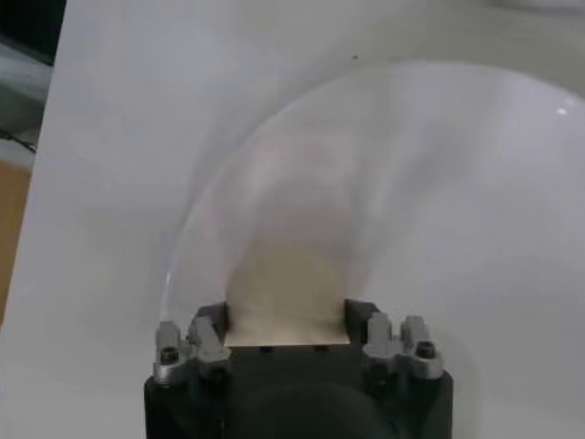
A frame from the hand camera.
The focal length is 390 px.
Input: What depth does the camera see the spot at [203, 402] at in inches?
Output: 5.1
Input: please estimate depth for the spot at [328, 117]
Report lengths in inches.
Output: 9.3
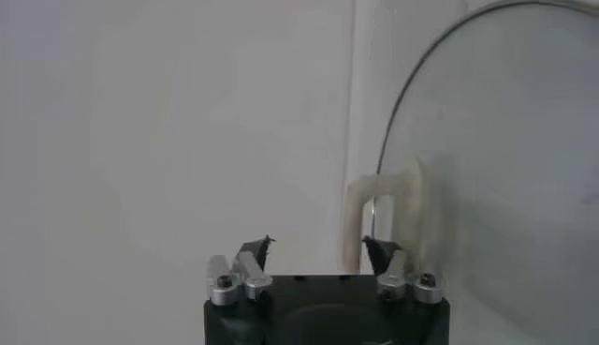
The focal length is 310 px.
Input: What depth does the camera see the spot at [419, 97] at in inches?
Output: 10.0
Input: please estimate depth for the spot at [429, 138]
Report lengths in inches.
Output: 9.2
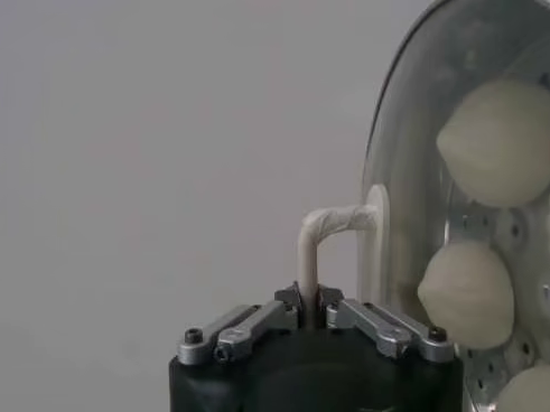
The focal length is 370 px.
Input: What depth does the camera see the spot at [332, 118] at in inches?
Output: 18.5
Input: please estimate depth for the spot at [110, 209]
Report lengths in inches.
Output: 18.1
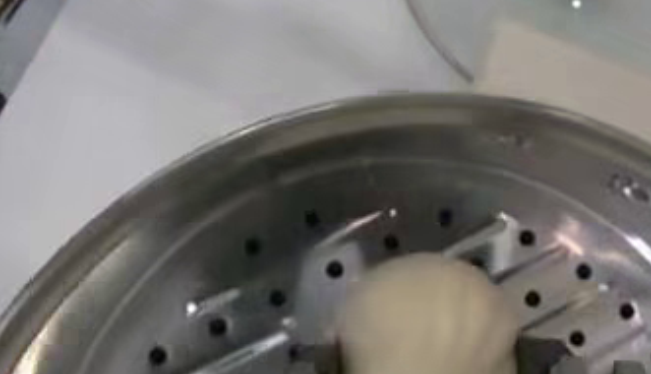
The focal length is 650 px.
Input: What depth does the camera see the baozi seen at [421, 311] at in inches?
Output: 8.8
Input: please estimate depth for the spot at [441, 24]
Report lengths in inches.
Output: 16.7
